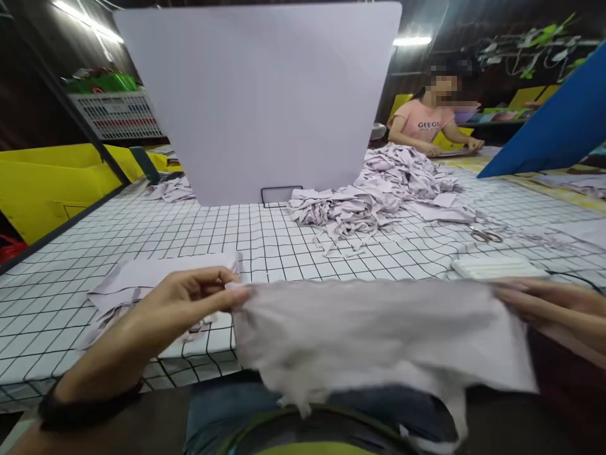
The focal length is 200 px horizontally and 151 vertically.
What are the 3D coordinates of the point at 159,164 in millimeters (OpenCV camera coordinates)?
(-955, -552, 1223)

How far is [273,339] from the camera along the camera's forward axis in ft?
0.670

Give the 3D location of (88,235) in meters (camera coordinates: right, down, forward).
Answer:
(-0.696, 0.032, 0.571)

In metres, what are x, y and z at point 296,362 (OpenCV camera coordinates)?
(-0.007, 0.189, 0.208)

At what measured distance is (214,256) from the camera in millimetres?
482

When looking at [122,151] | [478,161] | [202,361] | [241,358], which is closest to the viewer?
[241,358]

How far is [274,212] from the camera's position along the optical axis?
2.294ft

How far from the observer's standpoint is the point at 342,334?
20.7 centimetres

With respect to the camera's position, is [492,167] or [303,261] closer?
[303,261]

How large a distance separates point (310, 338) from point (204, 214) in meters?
0.636

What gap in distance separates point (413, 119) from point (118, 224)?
172.5 cm

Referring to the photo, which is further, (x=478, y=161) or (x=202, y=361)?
(x=478, y=161)

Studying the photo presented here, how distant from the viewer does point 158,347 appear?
0.140 m

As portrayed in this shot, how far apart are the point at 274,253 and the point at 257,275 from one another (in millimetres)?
89

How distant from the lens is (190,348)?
0.305 m

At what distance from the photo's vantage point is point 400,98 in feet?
11.033

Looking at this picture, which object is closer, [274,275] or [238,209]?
[274,275]

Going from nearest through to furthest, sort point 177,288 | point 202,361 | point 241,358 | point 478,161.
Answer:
1. point 177,288
2. point 241,358
3. point 202,361
4. point 478,161

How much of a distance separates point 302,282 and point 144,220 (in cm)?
72.4

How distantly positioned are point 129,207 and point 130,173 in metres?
0.411

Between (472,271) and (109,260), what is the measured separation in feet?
2.841

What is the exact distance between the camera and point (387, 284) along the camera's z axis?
0.214m

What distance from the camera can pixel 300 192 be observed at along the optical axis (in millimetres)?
709
